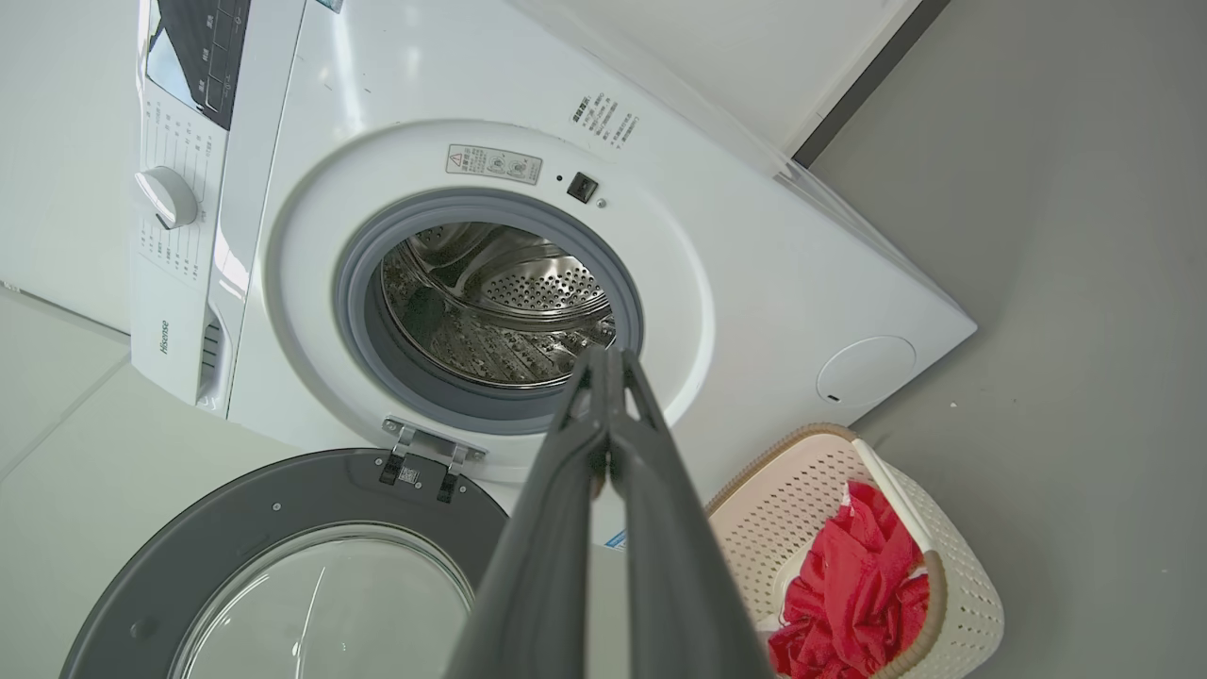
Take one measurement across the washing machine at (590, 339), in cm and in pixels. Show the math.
Physical size ≈ 96.5 cm
Opposite edges: (131, 339), (963, 339)
Size in the image = 963 - 131 = 832 px
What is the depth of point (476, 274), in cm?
93.2
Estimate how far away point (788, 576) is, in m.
0.619
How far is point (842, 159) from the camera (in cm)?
90.7
